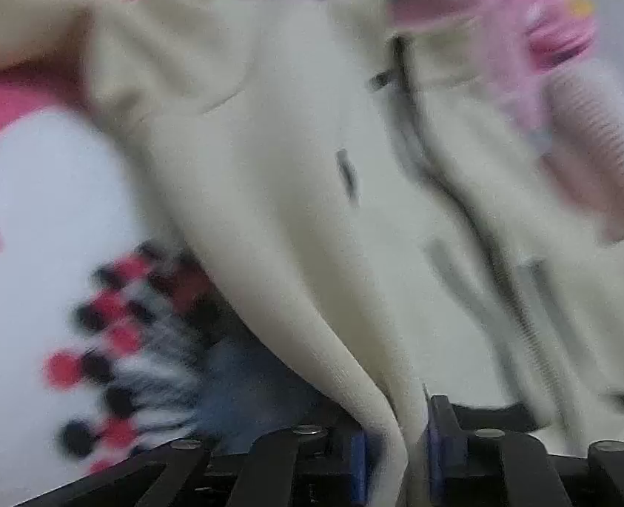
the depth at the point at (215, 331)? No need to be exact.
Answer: 16 centimeters, roughly.
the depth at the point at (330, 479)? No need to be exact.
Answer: 10 centimeters, roughly.
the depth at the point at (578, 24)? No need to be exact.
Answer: 86 centimeters, roughly.
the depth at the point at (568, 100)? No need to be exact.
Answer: 71 centimeters, roughly.
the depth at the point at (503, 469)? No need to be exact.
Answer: 8 centimeters, roughly.
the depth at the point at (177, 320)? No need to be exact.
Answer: 16 centimeters, roughly.
